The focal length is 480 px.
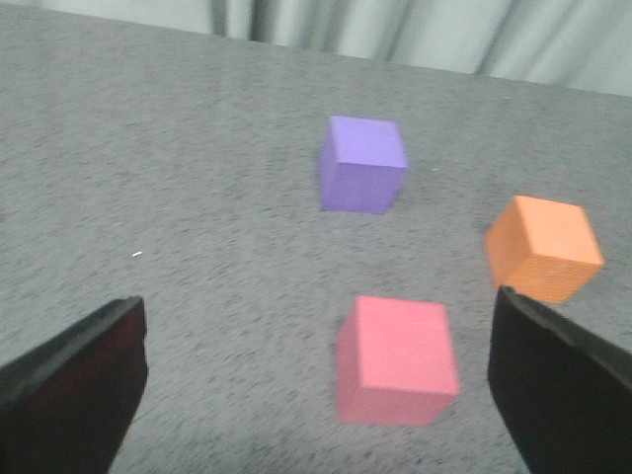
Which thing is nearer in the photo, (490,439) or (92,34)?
(490,439)

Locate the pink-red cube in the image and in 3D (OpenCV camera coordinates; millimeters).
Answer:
(398, 358), at (49, 86, 289)

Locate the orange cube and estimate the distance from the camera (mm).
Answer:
(542,248), 373 mm

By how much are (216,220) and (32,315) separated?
0.15 meters

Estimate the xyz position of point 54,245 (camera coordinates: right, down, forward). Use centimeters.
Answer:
(-19.5, 2.3, 36.3)

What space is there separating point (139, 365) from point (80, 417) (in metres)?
0.02

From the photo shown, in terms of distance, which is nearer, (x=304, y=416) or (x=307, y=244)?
(x=304, y=416)

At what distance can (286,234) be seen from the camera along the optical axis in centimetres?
41.1

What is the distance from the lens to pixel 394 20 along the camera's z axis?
60.6 cm

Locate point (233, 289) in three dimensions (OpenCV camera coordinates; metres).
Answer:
(-0.063, 0.057, 0.366)

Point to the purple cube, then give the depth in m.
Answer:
(361, 178), 0.410 m

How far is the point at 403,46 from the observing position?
63.5 cm

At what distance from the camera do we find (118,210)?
394 mm

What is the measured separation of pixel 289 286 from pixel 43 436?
1.023 feet

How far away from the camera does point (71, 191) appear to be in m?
0.40

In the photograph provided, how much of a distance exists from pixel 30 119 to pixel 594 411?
19.28 inches

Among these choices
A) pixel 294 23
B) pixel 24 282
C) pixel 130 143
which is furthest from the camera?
pixel 294 23

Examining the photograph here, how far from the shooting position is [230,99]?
518 mm

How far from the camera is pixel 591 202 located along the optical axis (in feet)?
1.70

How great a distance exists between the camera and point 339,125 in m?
0.42
